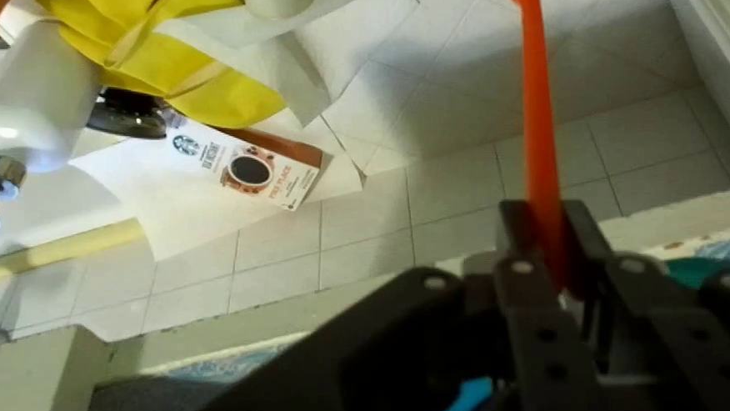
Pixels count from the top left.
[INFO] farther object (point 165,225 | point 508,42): Point 165,225
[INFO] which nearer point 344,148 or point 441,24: Point 441,24
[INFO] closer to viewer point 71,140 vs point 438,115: Point 71,140
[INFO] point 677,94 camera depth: 64.1 cm
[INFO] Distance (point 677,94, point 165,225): 62.4 cm
